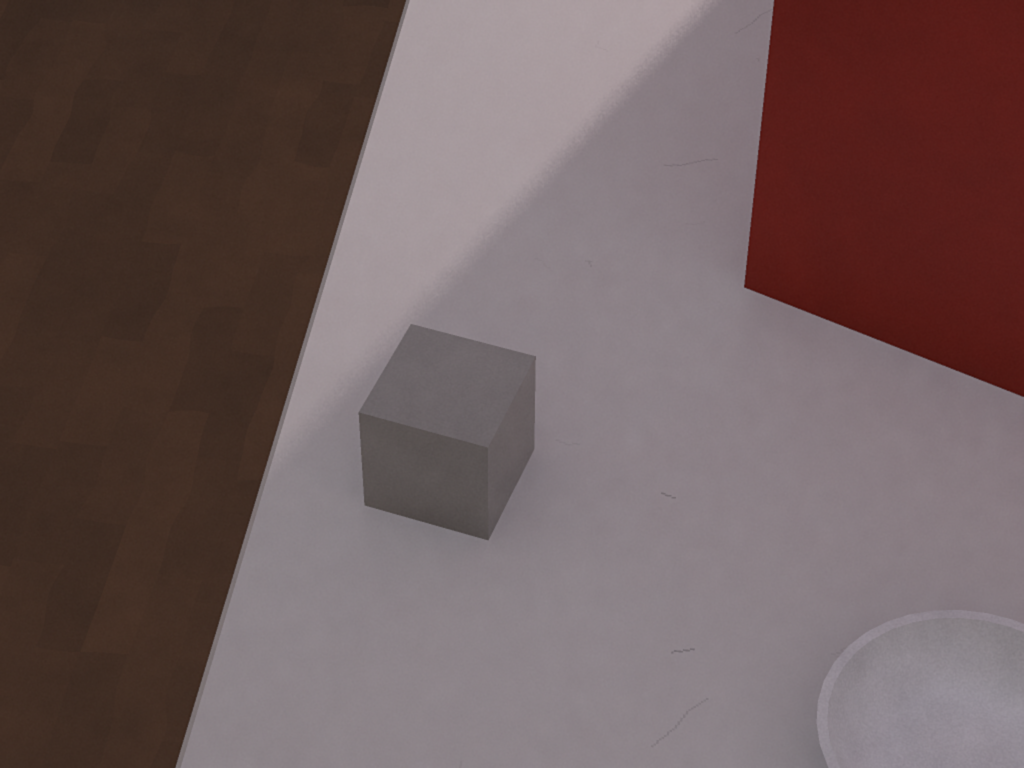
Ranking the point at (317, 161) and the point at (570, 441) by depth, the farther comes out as the point at (317, 161).
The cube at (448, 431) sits 673 mm from the camera.
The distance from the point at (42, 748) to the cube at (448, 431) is 1036 mm.
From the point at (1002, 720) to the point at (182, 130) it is 1602 mm.
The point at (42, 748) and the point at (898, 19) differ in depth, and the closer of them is the point at (898, 19).
